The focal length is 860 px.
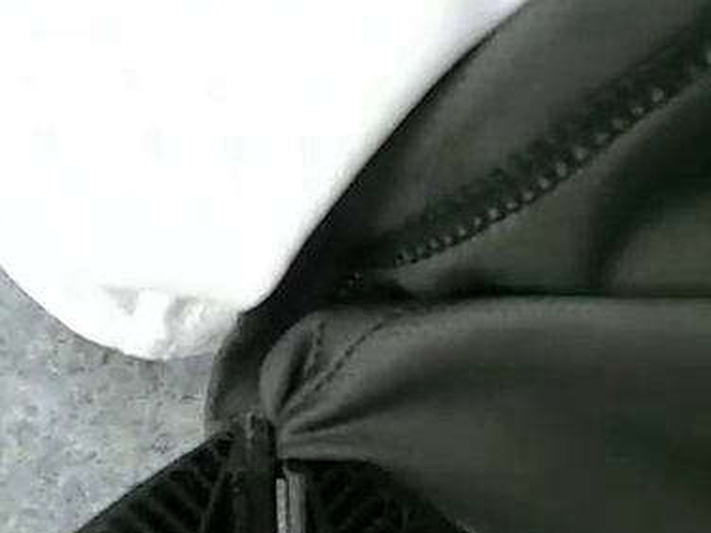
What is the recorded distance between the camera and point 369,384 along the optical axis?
0.439ft

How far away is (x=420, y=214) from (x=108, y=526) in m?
0.07

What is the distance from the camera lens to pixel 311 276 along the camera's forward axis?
13.6cm

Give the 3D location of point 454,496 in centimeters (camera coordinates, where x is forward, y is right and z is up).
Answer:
(14.0, 1.6, -3.8)

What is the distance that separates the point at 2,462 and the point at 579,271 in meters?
0.11

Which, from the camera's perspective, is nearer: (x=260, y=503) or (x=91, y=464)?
(x=260, y=503)

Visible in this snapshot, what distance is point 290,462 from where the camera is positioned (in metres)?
0.13

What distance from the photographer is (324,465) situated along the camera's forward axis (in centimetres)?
12.2

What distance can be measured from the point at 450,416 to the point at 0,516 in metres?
0.09

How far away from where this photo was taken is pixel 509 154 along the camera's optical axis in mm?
131

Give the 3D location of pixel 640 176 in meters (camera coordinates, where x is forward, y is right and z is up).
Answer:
(0.130, 0.042, 0.013)

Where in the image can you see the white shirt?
[260,74]

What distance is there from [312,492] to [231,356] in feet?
0.10

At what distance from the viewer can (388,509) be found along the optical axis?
108 millimetres

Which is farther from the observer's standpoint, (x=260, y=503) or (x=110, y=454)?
(x=110, y=454)

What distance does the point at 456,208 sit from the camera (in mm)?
133

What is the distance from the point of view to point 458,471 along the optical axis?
0.457 ft
